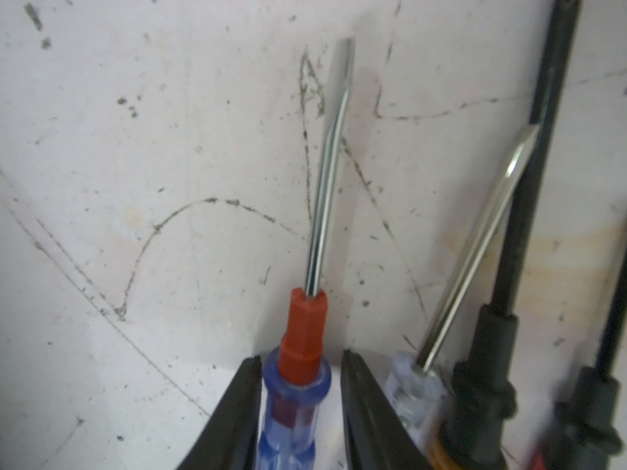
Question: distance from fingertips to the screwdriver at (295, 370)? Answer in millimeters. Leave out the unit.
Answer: 16

